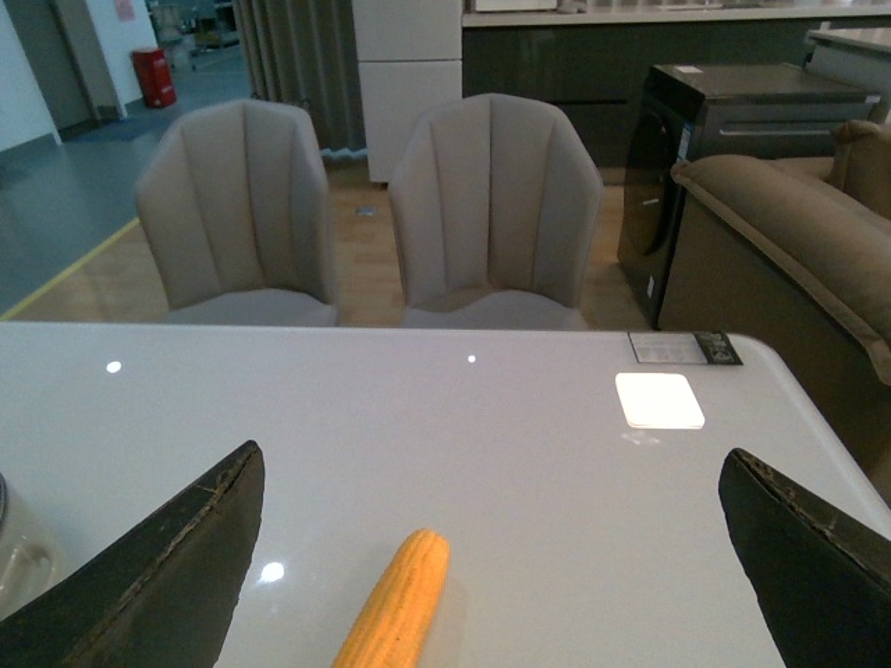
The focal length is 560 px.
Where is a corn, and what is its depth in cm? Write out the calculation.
Pixel: (396, 601)
Edge pixels: (371, 593), (430, 625)
Apparent size = √((430 − 371)² + (625 − 593)²) = 67 px
True size ≈ 4.7 cm
Depth = focal length × true size ÷ apparent size = 560 × 4.7 ÷ 67 = 39.3 cm
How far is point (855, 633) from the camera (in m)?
0.072
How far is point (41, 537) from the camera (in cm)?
40.2
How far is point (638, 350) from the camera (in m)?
0.754
